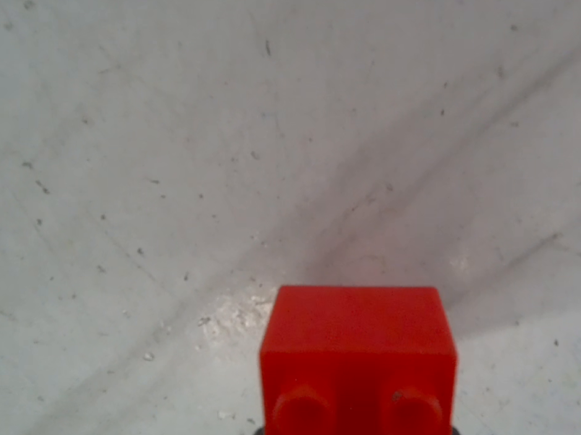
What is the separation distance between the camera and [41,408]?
13.9 centimetres

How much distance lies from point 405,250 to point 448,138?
0.091 feet

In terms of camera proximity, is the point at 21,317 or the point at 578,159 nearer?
the point at 578,159

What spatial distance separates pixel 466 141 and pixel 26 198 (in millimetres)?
106

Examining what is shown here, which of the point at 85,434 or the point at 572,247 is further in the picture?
the point at 85,434

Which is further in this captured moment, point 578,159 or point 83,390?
point 83,390

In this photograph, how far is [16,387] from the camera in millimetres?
138

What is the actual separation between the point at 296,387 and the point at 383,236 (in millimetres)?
44

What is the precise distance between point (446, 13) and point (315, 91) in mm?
31

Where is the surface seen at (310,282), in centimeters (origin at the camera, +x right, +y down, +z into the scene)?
(0.6, 1.6, 10.8)

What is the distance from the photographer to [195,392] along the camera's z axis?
0.418 feet

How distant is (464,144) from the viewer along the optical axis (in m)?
0.09

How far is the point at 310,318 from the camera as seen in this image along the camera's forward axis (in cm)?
7.3

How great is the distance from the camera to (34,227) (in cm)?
11.6

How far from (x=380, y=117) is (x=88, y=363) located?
10.4 cm

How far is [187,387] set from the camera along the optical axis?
0.13 m

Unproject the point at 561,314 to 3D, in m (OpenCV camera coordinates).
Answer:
(0.070, 0.024, 0.098)

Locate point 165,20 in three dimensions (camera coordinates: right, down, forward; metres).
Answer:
(-0.025, -0.038, 0.092)

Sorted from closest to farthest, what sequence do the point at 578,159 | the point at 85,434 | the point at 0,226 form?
the point at 578,159, the point at 0,226, the point at 85,434

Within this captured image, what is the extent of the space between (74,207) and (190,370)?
51mm

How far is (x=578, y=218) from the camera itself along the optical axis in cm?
8.9

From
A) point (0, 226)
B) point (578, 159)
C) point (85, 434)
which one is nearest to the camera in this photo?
point (578, 159)

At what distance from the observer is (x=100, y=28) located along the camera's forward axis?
0.10 m
